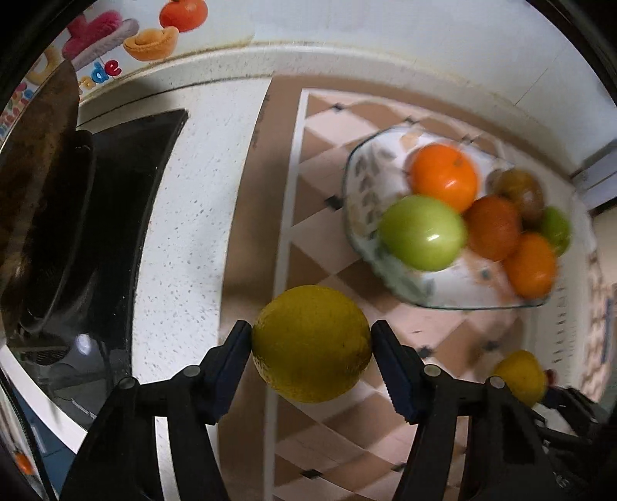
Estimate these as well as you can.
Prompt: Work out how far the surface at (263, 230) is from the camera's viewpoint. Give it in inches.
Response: ~7.3 in

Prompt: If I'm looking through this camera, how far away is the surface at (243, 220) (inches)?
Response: ~7.3 in

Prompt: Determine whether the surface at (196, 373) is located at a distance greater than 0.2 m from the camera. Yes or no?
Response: no

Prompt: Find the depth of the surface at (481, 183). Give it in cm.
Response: ~19.3 cm

